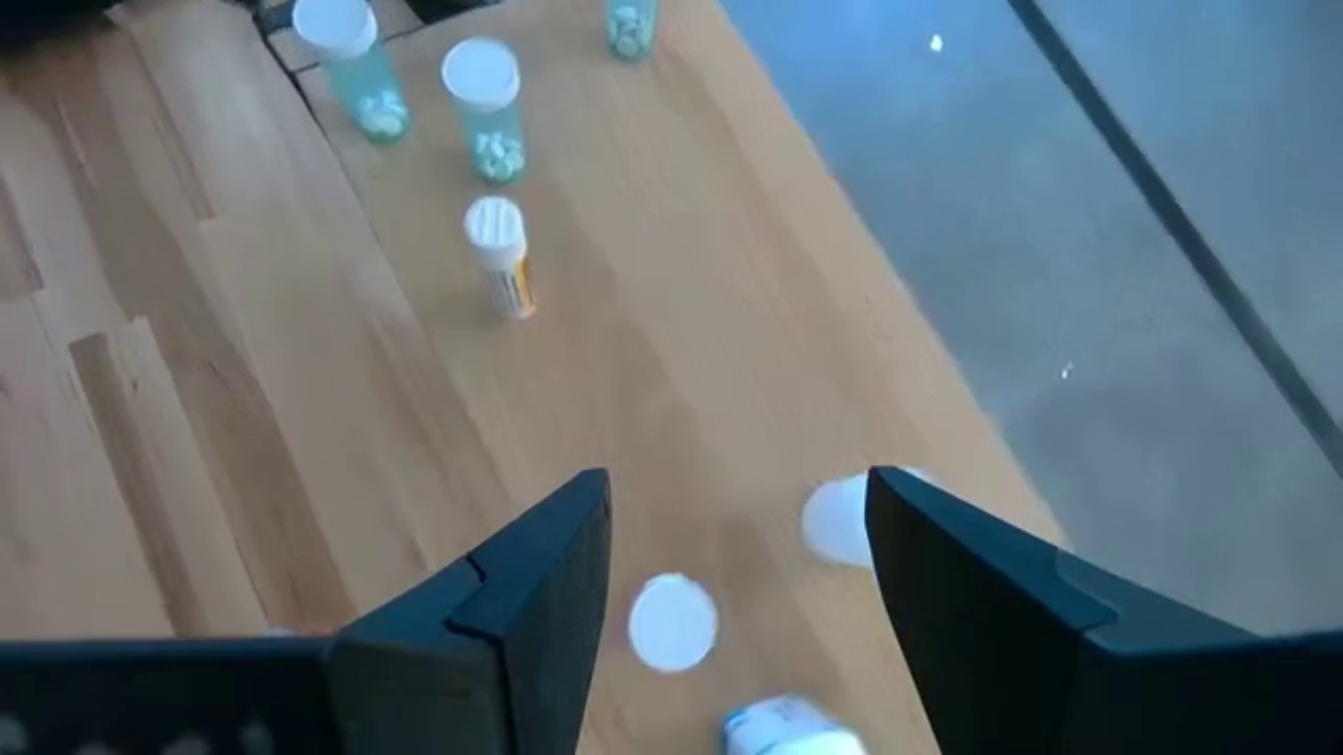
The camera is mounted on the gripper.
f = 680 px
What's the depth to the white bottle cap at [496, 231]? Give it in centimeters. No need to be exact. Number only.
22
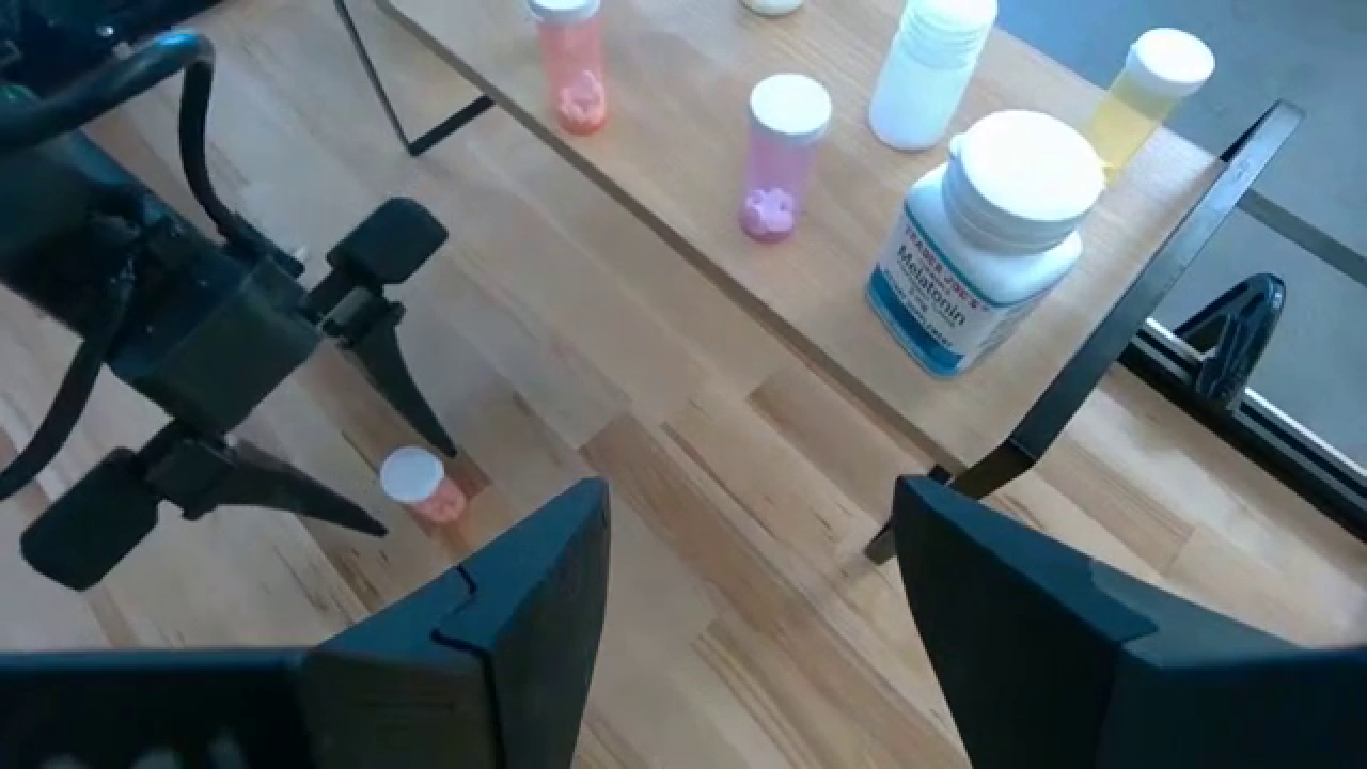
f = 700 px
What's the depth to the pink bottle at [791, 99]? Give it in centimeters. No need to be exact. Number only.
22
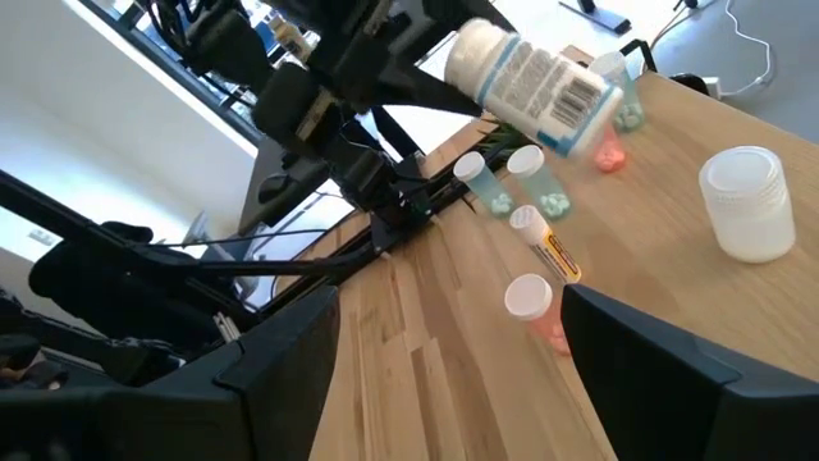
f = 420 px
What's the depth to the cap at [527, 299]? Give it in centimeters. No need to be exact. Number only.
23
